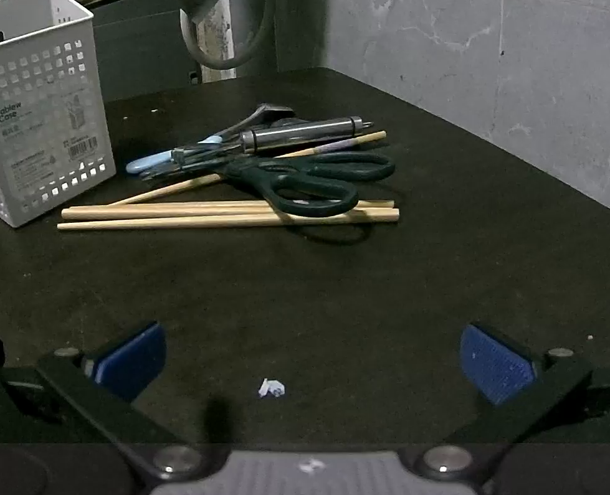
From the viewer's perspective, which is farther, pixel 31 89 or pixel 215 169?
pixel 215 169

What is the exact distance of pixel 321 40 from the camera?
0.67 metres

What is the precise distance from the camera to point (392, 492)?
50 millimetres

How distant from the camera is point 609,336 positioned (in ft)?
0.62

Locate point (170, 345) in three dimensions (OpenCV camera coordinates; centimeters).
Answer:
(-6.4, 4.7, 21.0)

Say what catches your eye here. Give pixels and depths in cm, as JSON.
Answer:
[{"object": "dark tabletop", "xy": [370, 311], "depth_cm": 22.5}, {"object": "upright white perforated plastic holder", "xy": [27, 105], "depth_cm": 28.5}]

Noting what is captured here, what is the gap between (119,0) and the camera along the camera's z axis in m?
1.01

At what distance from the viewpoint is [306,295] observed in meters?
0.24

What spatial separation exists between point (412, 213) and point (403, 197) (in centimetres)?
2.5

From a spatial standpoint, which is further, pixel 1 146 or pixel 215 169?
pixel 215 169

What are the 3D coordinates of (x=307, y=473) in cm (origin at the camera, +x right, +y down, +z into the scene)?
(0.0, 2.9, 5.4)

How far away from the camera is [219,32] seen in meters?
0.83

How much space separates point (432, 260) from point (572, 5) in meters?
0.22

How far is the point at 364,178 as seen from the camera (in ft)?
0.95

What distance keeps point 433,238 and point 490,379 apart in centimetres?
16.8

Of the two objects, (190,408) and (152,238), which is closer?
(190,408)

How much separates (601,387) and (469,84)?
1.283 feet

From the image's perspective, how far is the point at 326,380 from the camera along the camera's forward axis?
0.19 meters
